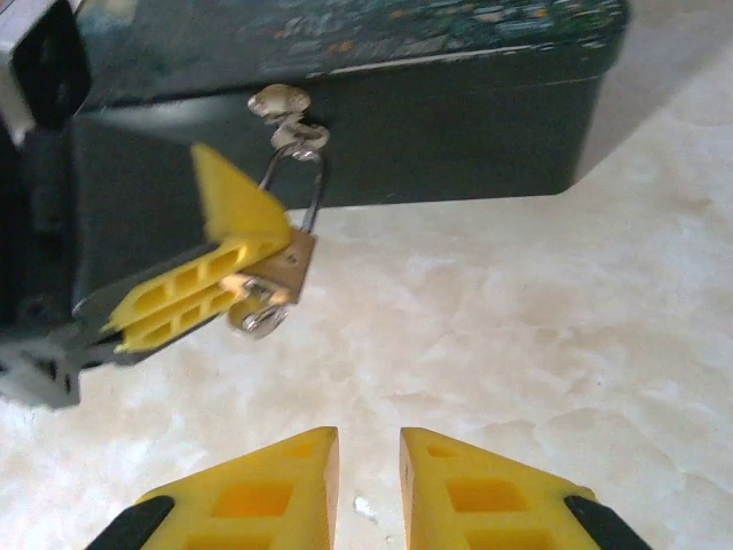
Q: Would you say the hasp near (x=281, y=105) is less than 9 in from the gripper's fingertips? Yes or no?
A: yes
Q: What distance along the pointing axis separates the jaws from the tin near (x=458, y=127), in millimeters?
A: approx. 120 mm
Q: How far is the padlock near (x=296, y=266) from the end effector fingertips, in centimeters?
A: approx. 7.5 cm
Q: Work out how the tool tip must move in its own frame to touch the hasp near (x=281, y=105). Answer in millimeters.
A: 33 mm left, 57 mm up and 116 mm forward
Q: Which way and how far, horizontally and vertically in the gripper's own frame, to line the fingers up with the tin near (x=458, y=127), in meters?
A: 0.037 m right and 0.049 m up
